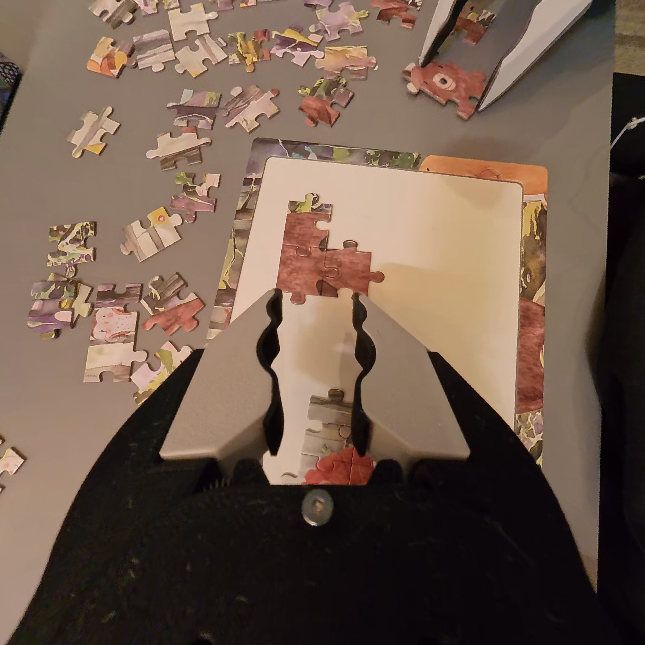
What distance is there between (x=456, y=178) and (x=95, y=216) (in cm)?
26.8

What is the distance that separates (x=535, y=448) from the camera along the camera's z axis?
161 millimetres

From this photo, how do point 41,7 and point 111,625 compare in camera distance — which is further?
point 41,7

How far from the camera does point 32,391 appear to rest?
0.181 metres

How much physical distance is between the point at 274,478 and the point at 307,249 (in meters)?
0.150

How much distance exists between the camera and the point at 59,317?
0.187 meters

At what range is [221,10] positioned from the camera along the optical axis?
0.233 meters

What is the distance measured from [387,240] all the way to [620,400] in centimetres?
16.3

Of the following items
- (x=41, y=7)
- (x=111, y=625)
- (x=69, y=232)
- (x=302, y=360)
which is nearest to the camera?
(x=111, y=625)

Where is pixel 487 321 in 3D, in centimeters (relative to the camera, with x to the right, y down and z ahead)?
(10.7, -0.1, 17.6)

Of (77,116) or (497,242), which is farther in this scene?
(77,116)

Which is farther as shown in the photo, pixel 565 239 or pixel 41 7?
pixel 41 7

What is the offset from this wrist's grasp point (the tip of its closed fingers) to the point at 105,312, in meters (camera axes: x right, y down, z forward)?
(-0.151, 0.008, 0.035)

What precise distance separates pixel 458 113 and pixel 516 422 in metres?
0.222

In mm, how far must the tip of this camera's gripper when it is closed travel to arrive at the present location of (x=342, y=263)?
46

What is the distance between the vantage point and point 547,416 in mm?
164

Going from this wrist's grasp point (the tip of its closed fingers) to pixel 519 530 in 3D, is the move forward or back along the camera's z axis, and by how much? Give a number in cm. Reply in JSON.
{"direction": "back", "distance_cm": 10.2}

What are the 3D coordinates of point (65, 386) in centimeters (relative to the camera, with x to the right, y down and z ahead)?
(-17.1, 4.3, 18.0)

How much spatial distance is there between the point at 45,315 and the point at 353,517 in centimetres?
24.5

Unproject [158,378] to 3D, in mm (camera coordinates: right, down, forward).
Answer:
(-108, 37, 178)

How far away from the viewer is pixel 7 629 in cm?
15.6

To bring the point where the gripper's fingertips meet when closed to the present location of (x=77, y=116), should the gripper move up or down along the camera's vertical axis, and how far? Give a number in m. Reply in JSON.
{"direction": "up", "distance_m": 0.153}

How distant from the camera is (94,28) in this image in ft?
0.771

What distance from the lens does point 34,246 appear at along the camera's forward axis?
200mm

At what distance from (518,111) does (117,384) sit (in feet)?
1.137

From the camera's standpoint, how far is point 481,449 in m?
0.064

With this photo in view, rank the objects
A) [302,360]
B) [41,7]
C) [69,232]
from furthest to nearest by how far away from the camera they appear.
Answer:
[41,7] > [69,232] > [302,360]
